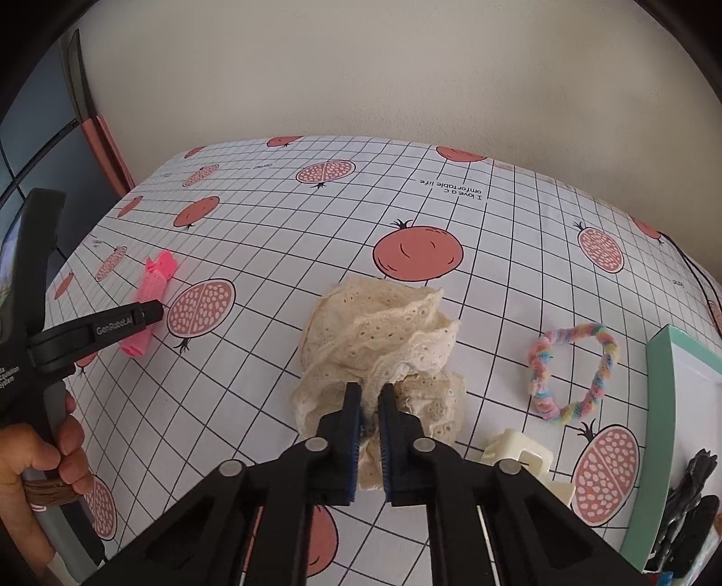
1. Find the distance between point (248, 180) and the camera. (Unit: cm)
Roughly 31.8cm from the viewpoint.
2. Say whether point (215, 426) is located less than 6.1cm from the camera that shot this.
No
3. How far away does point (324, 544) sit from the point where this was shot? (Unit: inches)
About 4.2in from the camera.
